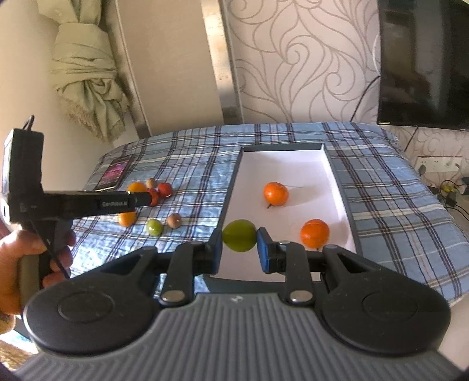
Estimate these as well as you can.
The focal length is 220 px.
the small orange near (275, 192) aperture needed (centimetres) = 4
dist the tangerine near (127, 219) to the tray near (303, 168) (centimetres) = 34
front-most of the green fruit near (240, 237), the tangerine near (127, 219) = green fruit
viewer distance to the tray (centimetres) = 41
